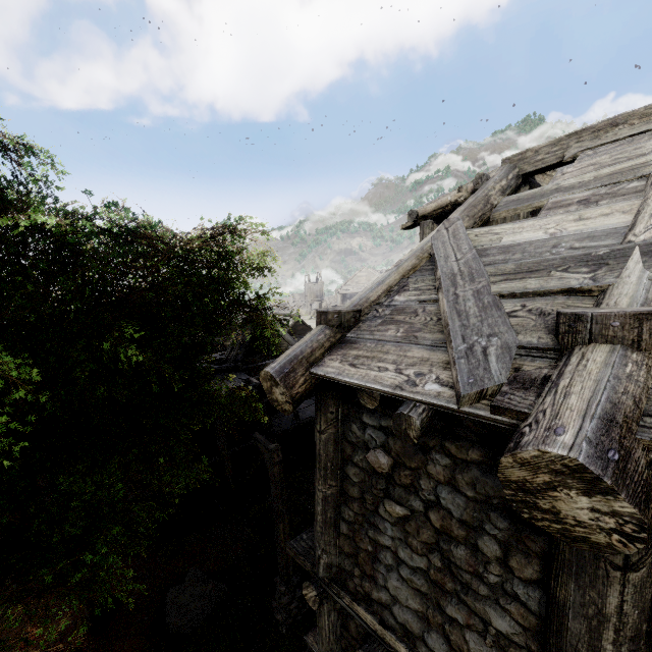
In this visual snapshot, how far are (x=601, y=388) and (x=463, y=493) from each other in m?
1.62

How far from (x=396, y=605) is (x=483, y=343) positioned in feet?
9.71

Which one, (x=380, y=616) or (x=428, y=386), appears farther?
(x=380, y=616)

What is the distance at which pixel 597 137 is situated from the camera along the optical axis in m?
5.32

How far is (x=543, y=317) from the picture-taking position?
2.34 meters

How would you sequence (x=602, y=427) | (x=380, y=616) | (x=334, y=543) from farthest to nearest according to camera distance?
1. (x=334, y=543)
2. (x=380, y=616)
3. (x=602, y=427)

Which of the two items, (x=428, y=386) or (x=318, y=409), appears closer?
(x=428, y=386)

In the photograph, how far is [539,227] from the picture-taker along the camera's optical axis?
369 cm

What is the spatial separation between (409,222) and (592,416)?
8.67 metres

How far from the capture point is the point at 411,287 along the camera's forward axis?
388 cm

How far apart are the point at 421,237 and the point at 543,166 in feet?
9.62

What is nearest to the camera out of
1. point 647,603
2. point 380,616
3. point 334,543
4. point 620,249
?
point 647,603

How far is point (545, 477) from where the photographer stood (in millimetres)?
1474

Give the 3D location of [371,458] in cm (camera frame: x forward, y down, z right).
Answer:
(336, 137, 47)

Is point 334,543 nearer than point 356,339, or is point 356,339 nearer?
point 356,339

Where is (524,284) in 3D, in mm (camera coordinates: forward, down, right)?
(2744, -347, 1668)

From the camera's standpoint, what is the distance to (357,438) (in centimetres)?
367

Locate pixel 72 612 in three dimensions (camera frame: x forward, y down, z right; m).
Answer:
(10.50, 9.24, -8.15)

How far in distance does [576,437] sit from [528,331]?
1.06 m

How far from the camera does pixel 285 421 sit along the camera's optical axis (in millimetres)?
17359

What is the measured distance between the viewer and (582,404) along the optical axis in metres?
1.52

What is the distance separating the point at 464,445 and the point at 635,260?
182cm

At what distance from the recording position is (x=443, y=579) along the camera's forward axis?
115 inches
